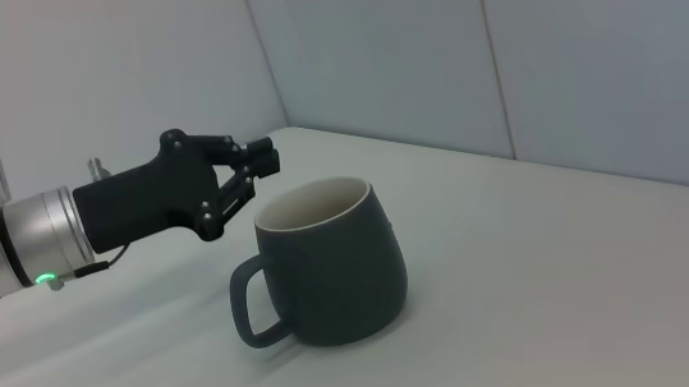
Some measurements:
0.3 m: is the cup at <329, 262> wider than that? no
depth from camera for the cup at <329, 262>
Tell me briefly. The range from the camera to the cup at <329, 262> is 0.477 m.
